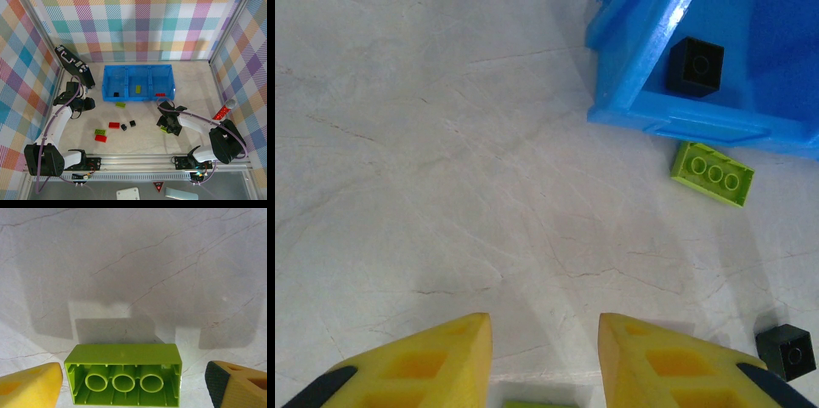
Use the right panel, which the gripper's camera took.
Depth aside, aligning with the black cube near <785, 351> needs a move of 18.7 centimetres right and 14.1 centimetres down.
The straight-line distance between the gripper tips and the green brick near <711, 174> is 21.5 centimetres.
Moving straight along its axis, the tool tip reaches the level of the black cube near <785, 351> after 11.1 centimetres.
